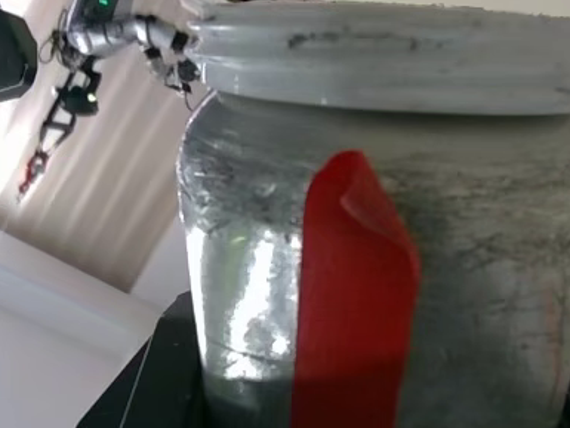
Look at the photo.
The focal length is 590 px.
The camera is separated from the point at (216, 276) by 6.2 centimeters.
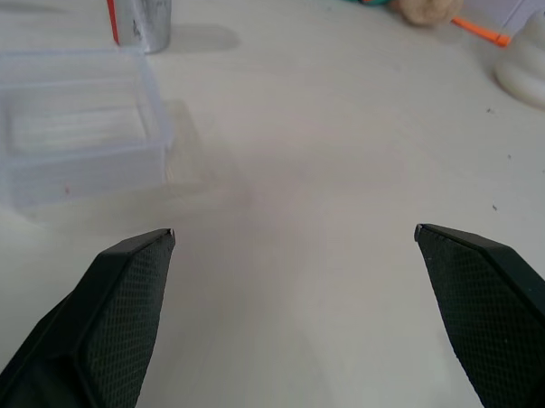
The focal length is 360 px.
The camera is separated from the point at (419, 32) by 49.5 centimeters.
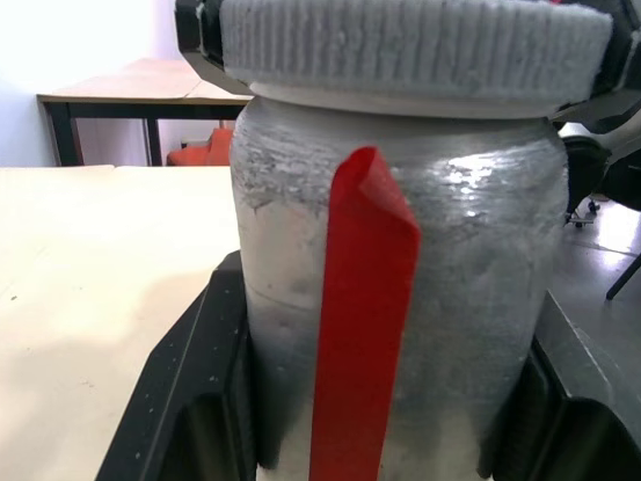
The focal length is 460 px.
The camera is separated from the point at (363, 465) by 6.3 centimeters.
